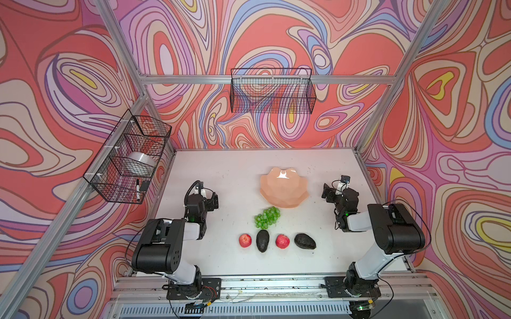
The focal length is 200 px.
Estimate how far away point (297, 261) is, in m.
0.82
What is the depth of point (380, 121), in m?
1.08
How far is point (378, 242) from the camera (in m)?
0.52
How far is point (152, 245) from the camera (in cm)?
46.7
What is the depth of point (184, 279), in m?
0.59
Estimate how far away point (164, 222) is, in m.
0.53
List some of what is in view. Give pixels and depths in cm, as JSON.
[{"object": "green fake grape bunch", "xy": [270, 215], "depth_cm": 89.1}, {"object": "aluminium front rail", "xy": [232, 289], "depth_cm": 75.9}, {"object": "pink faceted fruit bowl", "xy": [285, 188], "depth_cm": 104.0}]
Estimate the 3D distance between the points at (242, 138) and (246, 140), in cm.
3.2
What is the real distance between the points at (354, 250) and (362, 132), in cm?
71.7
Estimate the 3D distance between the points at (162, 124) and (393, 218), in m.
0.93
